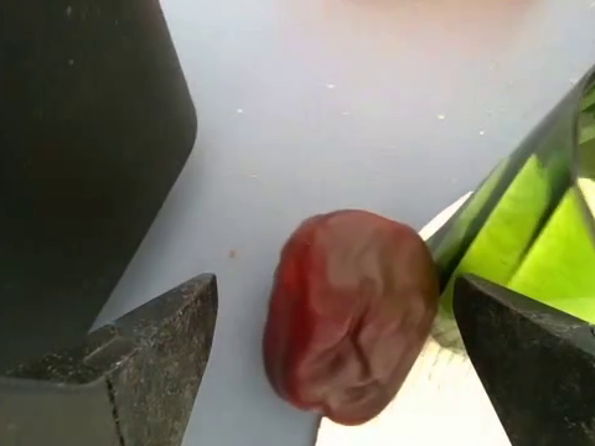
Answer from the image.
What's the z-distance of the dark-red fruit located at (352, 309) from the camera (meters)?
The depth is 0.124 m.

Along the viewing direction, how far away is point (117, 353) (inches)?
Depth: 2.5 in.

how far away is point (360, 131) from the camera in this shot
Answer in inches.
It's roughly 8.7 in from the lens.

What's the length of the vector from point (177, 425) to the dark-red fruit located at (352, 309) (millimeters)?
Around 62 mm.

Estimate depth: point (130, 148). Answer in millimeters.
122 mm or so.

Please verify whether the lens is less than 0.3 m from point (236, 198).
yep

